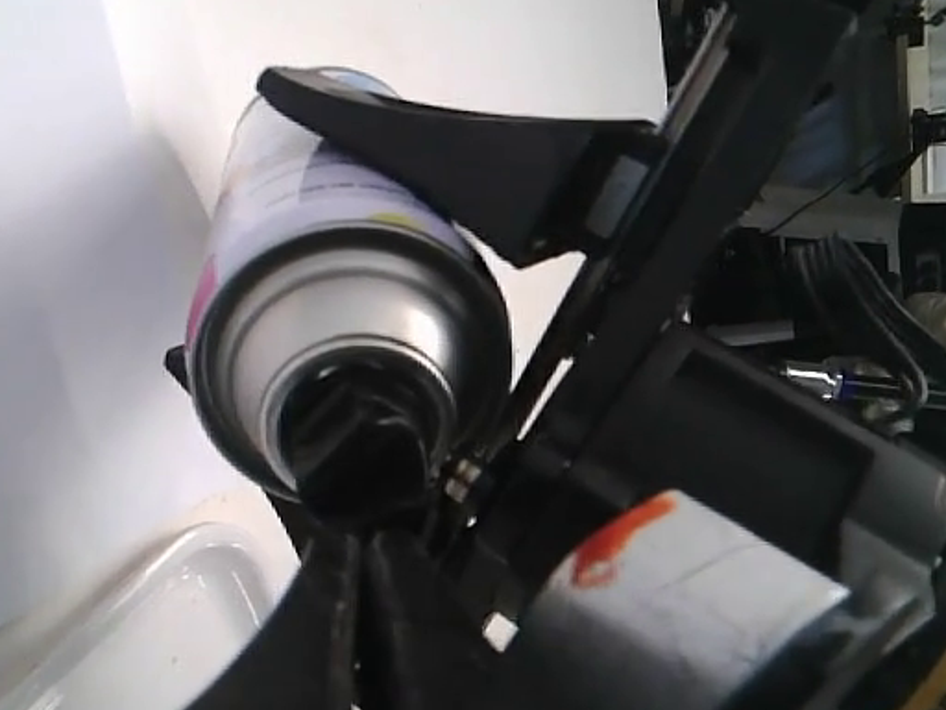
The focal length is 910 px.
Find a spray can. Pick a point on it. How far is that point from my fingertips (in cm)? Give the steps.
Where the fingertips would meet: at (372, 636), depth ≈ 12.0 cm
Spray can: at (348, 331), depth ≈ 13.4 cm
Forward = object depth - fingertip depth = 13.4 - 12.0 = 1.4 cm
Right of the fingertips ≈ -0.3 cm
Down from the fingertips ≈ -4.1 cm
Total distance = sqrt(forward^2 + right^2 + down^2) = sqrt(1.4^2 + (-0.3)^2 + (-4.1)^2) = 4.3 cm
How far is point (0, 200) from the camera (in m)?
0.232
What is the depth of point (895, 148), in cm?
304.3
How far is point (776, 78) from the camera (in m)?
0.140
